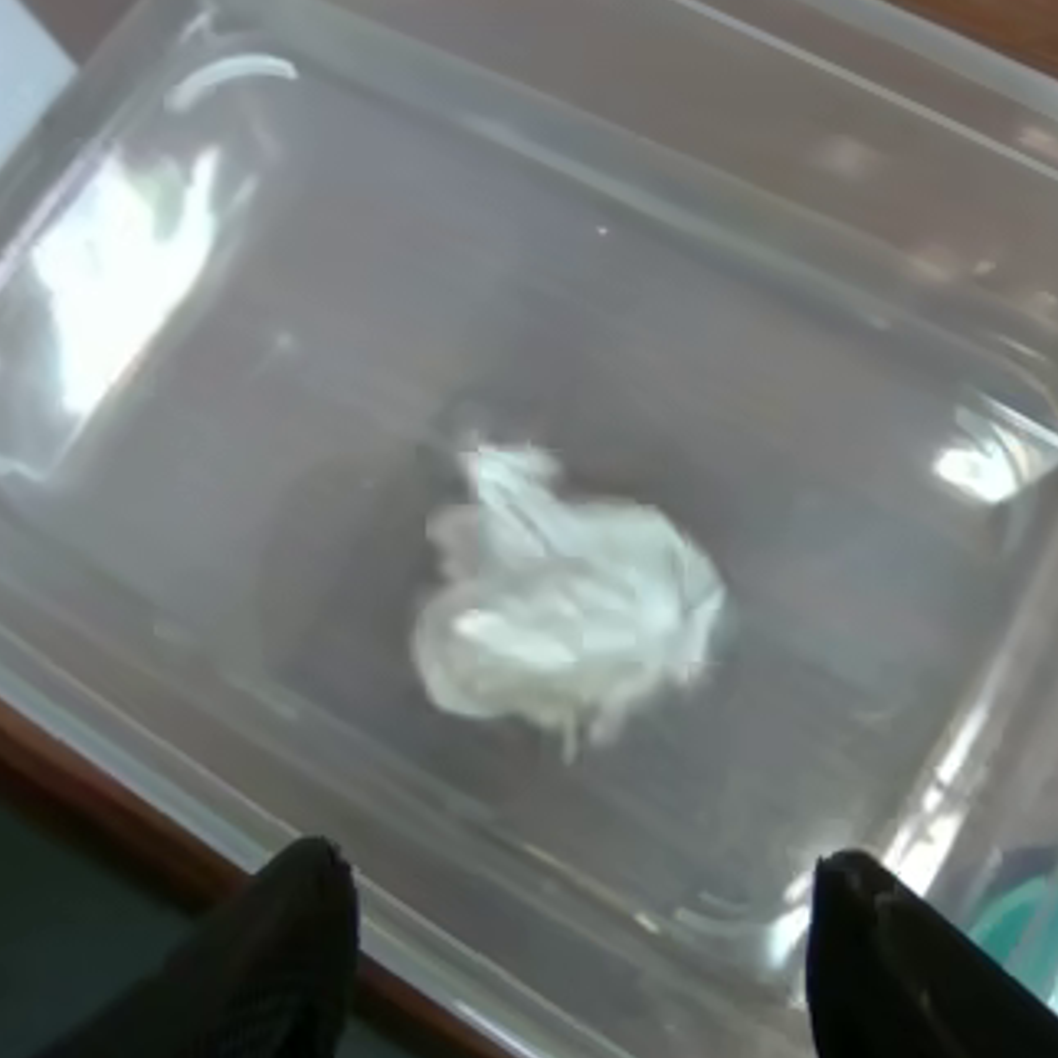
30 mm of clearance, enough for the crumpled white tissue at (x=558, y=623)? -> no
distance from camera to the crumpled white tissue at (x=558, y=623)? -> 25.4 cm
